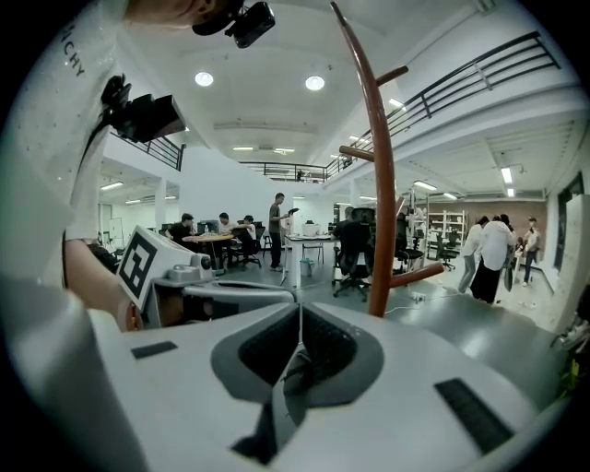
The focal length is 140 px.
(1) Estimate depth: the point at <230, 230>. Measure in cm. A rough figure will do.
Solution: 292 centimetres or so.
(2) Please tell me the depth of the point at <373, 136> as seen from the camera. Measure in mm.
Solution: 186 millimetres.
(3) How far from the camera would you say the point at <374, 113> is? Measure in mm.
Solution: Roughly 172 millimetres from the viewpoint.
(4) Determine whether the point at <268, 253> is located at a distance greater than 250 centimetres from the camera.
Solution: yes
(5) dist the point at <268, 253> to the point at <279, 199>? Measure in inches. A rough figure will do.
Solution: My estimate is 75 inches.
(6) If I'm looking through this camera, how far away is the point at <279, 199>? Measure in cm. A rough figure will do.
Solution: The camera is 294 centimetres from the point at <279, 199>.
